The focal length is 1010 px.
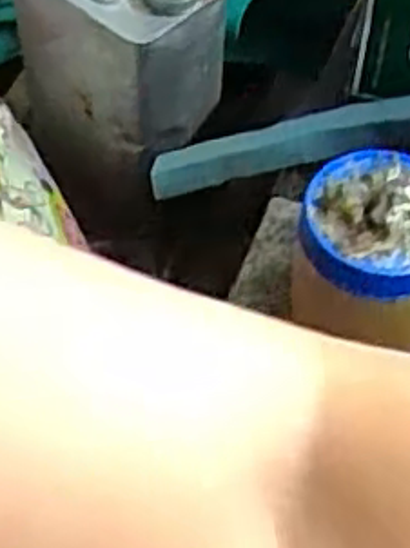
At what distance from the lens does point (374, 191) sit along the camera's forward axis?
0.455 m

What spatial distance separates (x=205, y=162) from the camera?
24.28 inches

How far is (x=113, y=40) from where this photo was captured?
76.3cm

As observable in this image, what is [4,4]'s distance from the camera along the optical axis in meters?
1.087

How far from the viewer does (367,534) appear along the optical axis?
0.679 feet

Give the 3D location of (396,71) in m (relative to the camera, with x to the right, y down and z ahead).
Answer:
(0.114, -0.121, 0.599)

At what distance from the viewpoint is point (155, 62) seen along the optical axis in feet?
2.502

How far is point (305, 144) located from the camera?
60.8 centimetres

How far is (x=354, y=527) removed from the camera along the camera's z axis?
0.207 meters

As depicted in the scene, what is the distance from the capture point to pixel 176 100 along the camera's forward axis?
2.681ft
